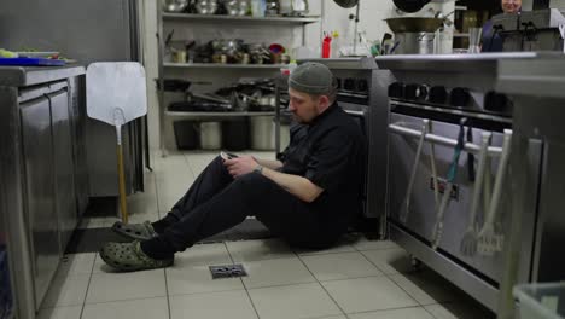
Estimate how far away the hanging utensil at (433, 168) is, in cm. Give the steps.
Opposite edges: (428, 120), (437, 206)
True size ≈ 31.2 cm
Size in the image = √((437 − 428)² + (206 − 120)²) = 86 px
Focal length ≈ 510 px
Depth = focal length × true size / size in the image = 510 × 31.2 / 86 = 185.0 cm
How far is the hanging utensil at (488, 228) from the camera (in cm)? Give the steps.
Opposite edges: (504, 129), (493, 253)
True size ≈ 35.7 cm
Size in the image = √((504 − 493)² + (253 − 129)²) = 124 px
Depth = focal length × true size / size in the image = 510 × 35.7 / 124 = 146.8 cm
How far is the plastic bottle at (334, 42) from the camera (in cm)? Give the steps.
Opposite edges: (335, 30), (334, 57)
True size ≈ 26.8 cm
Size in the image = √((335 − 334)² + (57 − 30)²) = 27 px
Depth = focal length × true size / size in the image = 510 × 26.8 / 27 = 506.2 cm
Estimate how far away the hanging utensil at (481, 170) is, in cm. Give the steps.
Opposite edges: (485, 132), (467, 255)
True size ≈ 37.0 cm
Size in the image = √((485 − 467)² + (255 − 132)²) = 124 px
Depth = focal length × true size / size in the image = 510 × 37.0 / 124 = 152.2 cm
